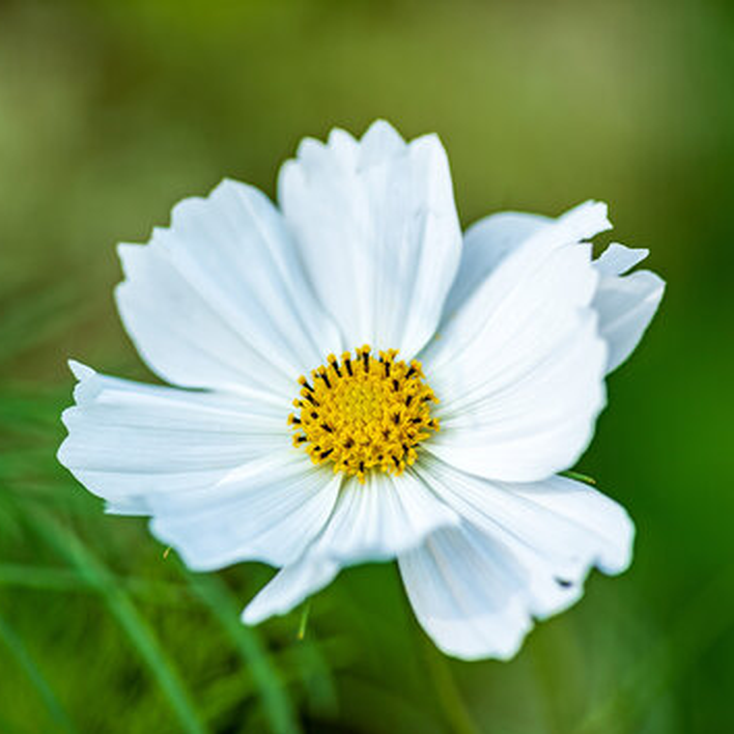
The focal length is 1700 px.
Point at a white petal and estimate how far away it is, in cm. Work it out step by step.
Pixel: (521, 365)
Edge pixels: (488, 475), (562, 224)
Size in the image = sqrt((562 - 488)^2 + (475 - 224)^2) = 262 px
Physical size: about 2.9 cm
Depth = focal length * physical size / size in the image = 1700 * 2.9 / 262 = 18.8 cm
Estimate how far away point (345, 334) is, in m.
0.213
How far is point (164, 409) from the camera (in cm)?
19.6
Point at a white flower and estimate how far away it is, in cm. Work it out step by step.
Pixel: (370, 405)
Edge pixels: (75, 363), (589, 430)
Size in the image = sqrt((589 - 75)^2 + (430 - 363)^2) = 518 px
Physical size: about 6.0 cm
Depth = focal length * physical size / size in the image = 1700 * 6.0 / 518 = 19.7 cm
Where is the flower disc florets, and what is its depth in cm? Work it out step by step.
Pixel: (363, 413)
Edge pixels: (289, 421), (436, 401)
Size in the image = sqrt((436 - 289)^2 + (421 - 401)^2) = 148 px
Physical size: about 1.7 cm
Depth = focal length * physical size / size in the image = 1700 * 1.7 / 148 = 19.5 cm
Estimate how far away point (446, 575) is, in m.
0.178
